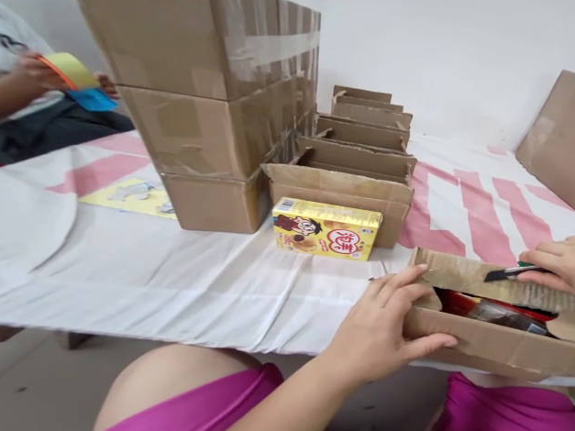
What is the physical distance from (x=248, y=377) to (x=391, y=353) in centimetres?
19.9

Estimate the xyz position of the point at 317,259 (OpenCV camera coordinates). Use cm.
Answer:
(4.8, 9.7, 50.5)

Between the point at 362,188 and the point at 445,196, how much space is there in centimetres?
37.6

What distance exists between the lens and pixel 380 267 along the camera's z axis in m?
0.475

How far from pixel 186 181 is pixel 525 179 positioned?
96.5 cm

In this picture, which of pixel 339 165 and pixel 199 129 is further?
pixel 339 165

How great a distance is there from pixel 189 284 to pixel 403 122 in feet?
2.118

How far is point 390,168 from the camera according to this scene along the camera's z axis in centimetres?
45.9

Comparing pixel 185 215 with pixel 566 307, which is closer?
pixel 566 307

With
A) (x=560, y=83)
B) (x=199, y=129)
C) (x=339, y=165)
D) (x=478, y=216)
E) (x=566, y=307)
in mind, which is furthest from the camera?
(x=560, y=83)

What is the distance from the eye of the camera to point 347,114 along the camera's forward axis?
27.94 inches

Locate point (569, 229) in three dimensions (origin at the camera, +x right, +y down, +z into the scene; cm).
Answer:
(67.8, 5.1, 52.4)

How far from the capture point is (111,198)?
69.3 cm

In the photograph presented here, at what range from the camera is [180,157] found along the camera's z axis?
0.463 metres

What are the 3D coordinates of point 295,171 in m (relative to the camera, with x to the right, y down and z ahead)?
(0.012, -0.082, 0.435)

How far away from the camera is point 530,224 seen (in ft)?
1.796

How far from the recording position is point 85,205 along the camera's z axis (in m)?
0.669

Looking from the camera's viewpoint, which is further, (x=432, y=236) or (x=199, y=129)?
(x=432, y=236)

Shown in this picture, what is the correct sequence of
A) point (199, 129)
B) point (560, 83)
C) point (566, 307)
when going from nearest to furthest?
point (566, 307) → point (199, 129) → point (560, 83)

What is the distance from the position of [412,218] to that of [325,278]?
0.263 metres

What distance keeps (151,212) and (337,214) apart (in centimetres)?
35.9

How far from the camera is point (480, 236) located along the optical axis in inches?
20.61

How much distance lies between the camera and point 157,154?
1.535ft
